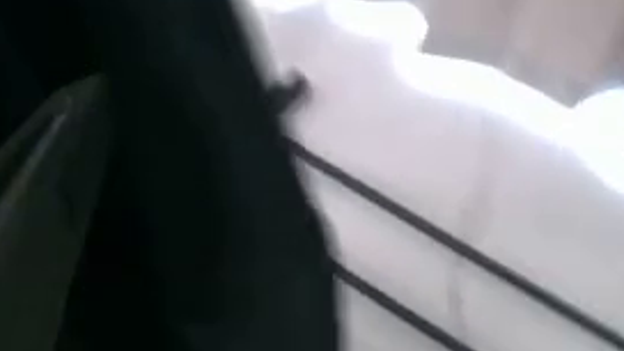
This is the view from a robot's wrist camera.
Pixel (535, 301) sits 1.1 m from the camera.
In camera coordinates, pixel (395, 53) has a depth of 1.4 m.
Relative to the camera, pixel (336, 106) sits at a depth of 1.3 m.
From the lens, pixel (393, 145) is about 1.3 m away.
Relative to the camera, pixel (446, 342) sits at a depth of 1.1 m.
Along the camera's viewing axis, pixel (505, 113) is 1.3 m out.
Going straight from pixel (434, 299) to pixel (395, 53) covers 0.5 m.
